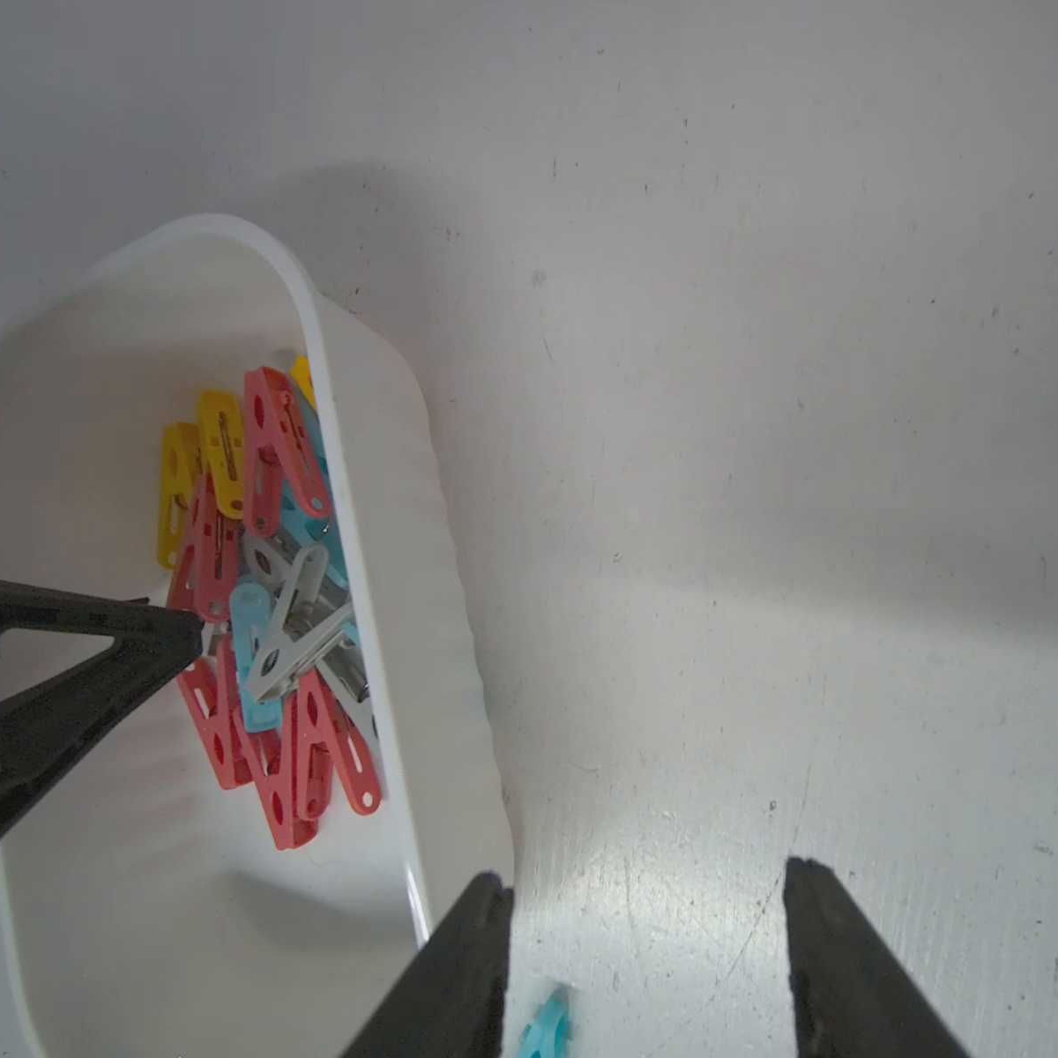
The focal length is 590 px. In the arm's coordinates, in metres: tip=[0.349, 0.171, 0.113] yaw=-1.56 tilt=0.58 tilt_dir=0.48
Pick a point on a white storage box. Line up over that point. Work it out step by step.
White storage box: pixel (194, 942)
Spot straight below the gripper: (685, 729)
Gap right in the picture ≈ -0.177 m
Gap up in the picture ≈ -0.083 m
Picture right, in the arm's axes = (cos(yaw), sin(yaw)) = (cos(-1.56), sin(-1.56)) = (0.011, -1.000)
Picture up, in the arm's axes = (-sin(yaw), cos(yaw)) = (1.000, 0.011)
Move = gap right × picture right + gap up × picture up = -0.177 × (0.011, -1.000) + (-0.083) × (1.000, 0.011) = (-0.085, 0.176) m
Goal = tip + move = (0.349, 0.171) + (-0.085, 0.176) = (0.264, 0.347) m
Length of the move = √((-0.085)² + 0.176²) = 0.195 m
Lined up before the move (within 0.02 m)? 0.195 ≥ 0.02, so no
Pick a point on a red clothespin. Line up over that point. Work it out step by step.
Red clothespin: pixel (282, 460)
Spot straight below the gripper: (685, 729)
Gap right in the picture ≈ -0.137 m
Gap up in the picture ≈ 0.080 m
Picture right, in the arm's axes = (cos(yaw), sin(yaw)) = (cos(-1.56), sin(-1.56)) = (0.011, -1.000)
Picture up, in the arm's axes = (-sin(yaw), cos(yaw)) = (1.000, 0.011)
Move = gap right × picture right + gap up × picture up = -0.137 × (0.011, -1.000) + 0.080 × (1.000, 0.011) = (0.078, 0.138) m
Goal = tip + move = (0.349, 0.171) + (0.078, 0.138) = (0.427, 0.309) m
Length of the move = √(0.078² + 0.138²) = 0.159 m
Lined up before the move (within 0.02 m)? 0.159 ≥ 0.02, so no
